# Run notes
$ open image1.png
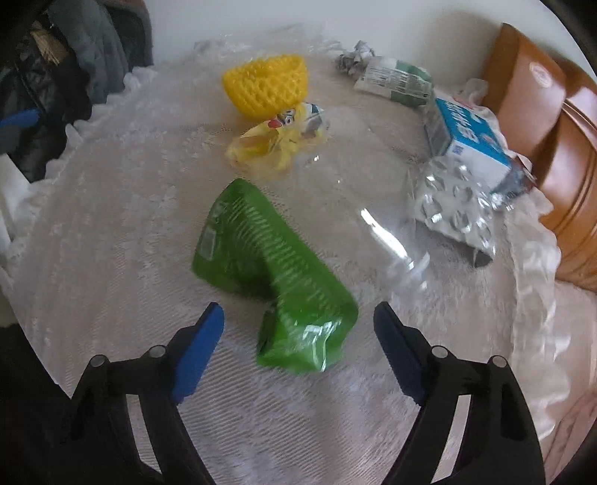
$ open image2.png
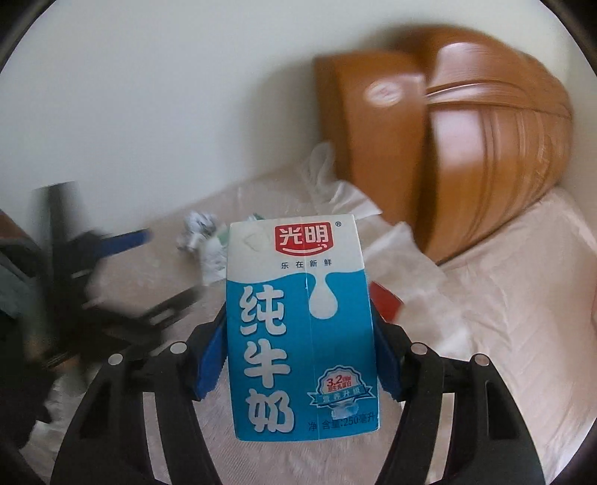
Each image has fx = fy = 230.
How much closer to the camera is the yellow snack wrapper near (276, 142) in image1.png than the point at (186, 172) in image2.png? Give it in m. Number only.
0.190

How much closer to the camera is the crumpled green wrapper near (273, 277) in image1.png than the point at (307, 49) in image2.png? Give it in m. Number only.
0.148

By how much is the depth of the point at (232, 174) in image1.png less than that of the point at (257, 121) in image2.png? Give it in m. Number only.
0.147

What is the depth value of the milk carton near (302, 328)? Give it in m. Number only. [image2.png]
0.093

